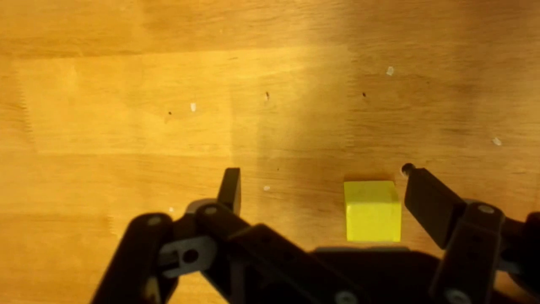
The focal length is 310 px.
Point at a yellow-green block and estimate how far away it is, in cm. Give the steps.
Location: (372, 201)
Opposite edges: (372, 181), (373, 241)
Span in the image = √((373 - 372)² + (241 - 181)²) = 60 px
Actual span ≈ 4.0 cm
Distance from the camera = focal length × actual span / span in the image = 310 × 4.0 / 60 = 20.7 cm
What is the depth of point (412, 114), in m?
0.205
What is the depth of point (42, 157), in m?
0.265
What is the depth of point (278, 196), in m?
0.236
